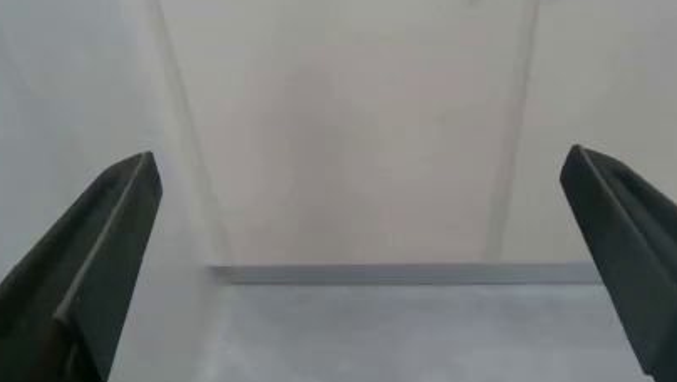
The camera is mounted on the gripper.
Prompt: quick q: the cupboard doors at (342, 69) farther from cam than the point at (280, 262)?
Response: No.

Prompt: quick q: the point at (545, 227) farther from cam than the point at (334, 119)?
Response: Yes.

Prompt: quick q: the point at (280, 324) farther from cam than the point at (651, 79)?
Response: Yes.

